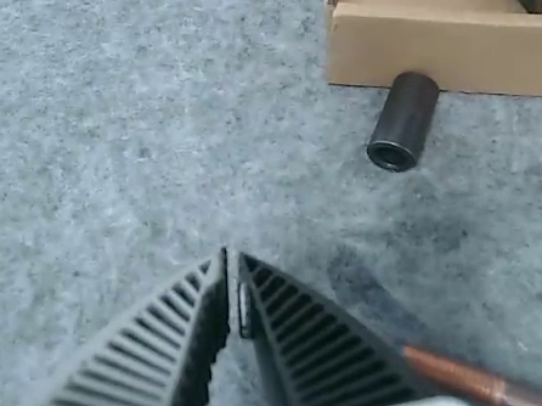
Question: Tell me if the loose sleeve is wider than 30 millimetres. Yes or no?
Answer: No

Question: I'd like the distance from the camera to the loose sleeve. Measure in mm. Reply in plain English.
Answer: The z-distance from the camera to the loose sleeve is 190 millimetres.

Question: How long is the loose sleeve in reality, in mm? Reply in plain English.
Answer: The span of the loose sleeve along its longest direction is 38 millimetres.

